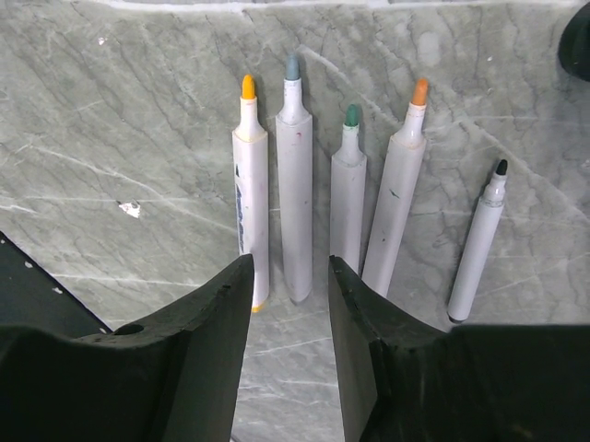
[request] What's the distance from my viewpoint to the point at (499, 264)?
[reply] 163 mm
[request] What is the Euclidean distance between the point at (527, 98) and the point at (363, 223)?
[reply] 73 mm
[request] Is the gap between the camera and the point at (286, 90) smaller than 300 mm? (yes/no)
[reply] yes
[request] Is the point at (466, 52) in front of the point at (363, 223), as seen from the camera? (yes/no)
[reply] yes
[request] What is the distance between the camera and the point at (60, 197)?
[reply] 159 mm
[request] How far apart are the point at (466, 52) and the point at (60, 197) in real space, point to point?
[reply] 170 mm
